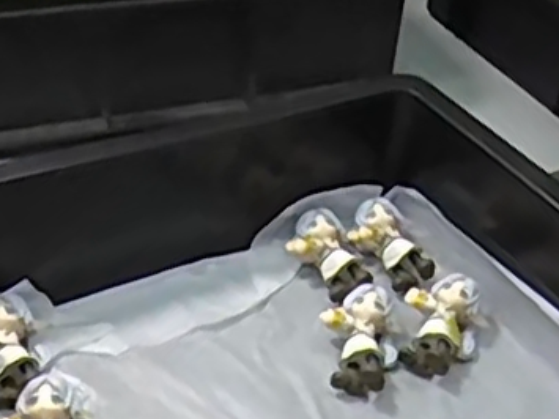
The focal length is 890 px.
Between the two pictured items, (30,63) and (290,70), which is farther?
(290,70)

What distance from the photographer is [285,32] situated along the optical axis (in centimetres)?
60.6

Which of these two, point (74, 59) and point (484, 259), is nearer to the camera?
point (484, 259)

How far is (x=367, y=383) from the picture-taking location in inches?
17.22

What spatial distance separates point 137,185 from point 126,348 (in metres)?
0.120

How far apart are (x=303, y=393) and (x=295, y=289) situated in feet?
0.248

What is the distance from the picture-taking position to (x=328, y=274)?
49.5cm

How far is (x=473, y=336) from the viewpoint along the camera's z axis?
0.470m

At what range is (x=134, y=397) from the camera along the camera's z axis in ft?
1.415

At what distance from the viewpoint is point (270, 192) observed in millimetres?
554

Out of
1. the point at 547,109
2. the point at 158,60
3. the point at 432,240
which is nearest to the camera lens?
the point at 432,240

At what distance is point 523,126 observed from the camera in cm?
65.7

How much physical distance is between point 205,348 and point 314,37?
10.00 inches

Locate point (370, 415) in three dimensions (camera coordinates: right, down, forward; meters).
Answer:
(0.045, 0.101, 0.433)

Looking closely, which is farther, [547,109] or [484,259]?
[547,109]

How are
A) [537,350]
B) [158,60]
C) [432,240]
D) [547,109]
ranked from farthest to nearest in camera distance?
[547,109] → [158,60] → [432,240] → [537,350]

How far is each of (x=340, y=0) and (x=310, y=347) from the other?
25.7 cm

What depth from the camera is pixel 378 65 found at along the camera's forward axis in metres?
0.659

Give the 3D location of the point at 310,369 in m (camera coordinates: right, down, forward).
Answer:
(0.016, 0.082, 0.456)

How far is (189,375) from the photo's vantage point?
1.459ft

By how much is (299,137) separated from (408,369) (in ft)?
0.544

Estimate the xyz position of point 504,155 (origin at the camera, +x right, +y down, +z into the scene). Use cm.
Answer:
(11.9, -2.9, 47.0)

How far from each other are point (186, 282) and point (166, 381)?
7.4 cm
